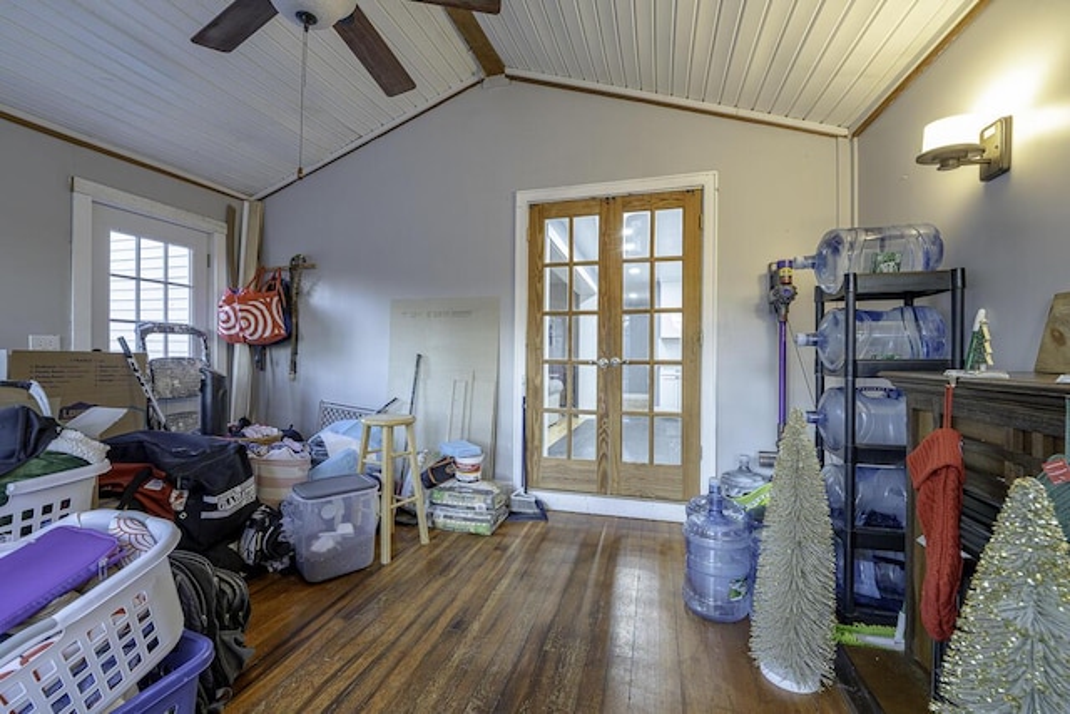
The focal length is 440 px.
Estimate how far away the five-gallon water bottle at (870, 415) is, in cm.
171.2
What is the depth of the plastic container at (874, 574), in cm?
173.0
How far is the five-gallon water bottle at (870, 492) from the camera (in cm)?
174.4
